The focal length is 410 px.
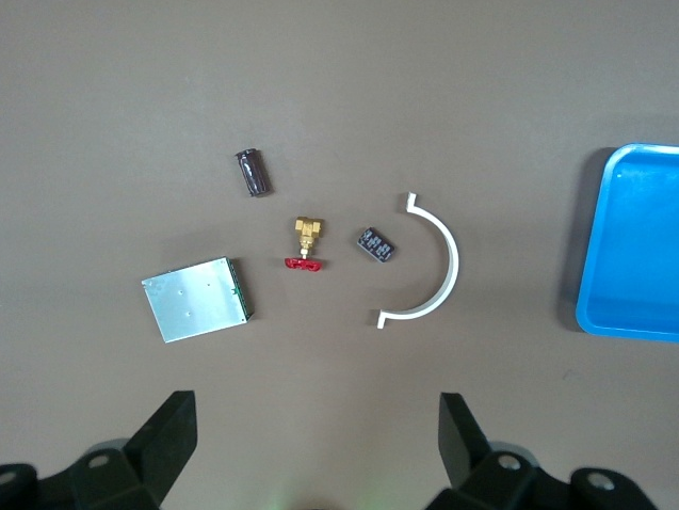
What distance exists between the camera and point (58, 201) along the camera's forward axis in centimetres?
60.7

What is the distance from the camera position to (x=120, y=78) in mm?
570

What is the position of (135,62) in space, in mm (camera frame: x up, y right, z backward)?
(263, -278, -565)

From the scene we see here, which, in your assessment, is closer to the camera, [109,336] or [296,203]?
[296,203]

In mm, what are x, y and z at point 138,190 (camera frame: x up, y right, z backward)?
(93, -291, -598)

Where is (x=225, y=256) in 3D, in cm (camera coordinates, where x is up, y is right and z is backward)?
(-0.2, -16.8, -61.1)

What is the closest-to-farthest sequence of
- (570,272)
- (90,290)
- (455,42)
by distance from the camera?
(455,42)
(570,272)
(90,290)

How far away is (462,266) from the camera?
597 mm

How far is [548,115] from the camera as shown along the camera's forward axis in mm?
553

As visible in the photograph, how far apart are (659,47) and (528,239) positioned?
29.1 centimetres

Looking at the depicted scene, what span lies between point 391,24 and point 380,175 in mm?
196

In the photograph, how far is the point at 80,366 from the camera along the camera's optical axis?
2.149 ft

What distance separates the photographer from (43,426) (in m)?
0.68

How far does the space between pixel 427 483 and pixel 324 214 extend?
468 mm

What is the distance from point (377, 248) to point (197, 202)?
0.876ft

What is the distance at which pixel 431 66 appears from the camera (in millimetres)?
548

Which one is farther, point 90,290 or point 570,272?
point 90,290

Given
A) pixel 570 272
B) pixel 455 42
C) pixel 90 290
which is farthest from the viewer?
pixel 90 290

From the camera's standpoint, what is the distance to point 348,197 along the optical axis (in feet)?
1.92

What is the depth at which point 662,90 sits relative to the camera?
1.771 ft

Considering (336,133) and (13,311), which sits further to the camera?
(13,311)

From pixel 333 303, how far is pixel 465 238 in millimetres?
214

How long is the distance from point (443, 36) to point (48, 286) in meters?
0.68
